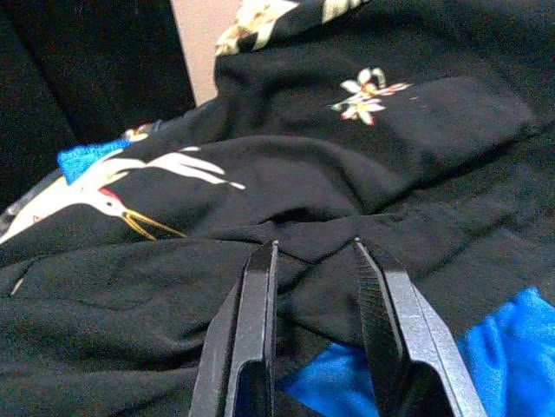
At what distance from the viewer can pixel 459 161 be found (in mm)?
175

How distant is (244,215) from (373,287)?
0.319 ft

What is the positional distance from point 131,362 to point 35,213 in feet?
0.350

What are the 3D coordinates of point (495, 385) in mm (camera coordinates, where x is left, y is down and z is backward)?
(-73, 61, -118)

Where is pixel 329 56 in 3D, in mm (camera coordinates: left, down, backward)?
(-33, -95, -225)

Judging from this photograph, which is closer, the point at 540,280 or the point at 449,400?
the point at 449,400

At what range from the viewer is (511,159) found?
0.177 m

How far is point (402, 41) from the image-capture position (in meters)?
0.215

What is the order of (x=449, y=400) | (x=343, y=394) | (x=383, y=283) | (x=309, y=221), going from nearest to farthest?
(x=449, y=400), (x=383, y=283), (x=343, y=394), (x=309, y=221)

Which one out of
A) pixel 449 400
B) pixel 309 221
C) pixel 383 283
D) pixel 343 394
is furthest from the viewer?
pixel 309 221

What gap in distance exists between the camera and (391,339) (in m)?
0.074

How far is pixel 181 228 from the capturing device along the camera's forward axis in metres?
0.170

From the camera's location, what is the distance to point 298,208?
177 mm

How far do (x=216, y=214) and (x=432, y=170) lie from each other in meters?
0.111

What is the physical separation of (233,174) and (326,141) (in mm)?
56

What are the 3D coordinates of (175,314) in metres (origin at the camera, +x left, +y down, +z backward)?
(0.035, 0.037, -0.120)

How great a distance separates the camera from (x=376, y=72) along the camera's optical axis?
21.8cm

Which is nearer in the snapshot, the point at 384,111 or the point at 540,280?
the point at 540,280

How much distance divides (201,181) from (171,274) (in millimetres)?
64

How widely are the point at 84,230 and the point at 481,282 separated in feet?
0.566

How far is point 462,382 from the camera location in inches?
2.49

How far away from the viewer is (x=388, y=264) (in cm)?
8.9

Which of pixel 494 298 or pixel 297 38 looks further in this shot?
pixel 297 38
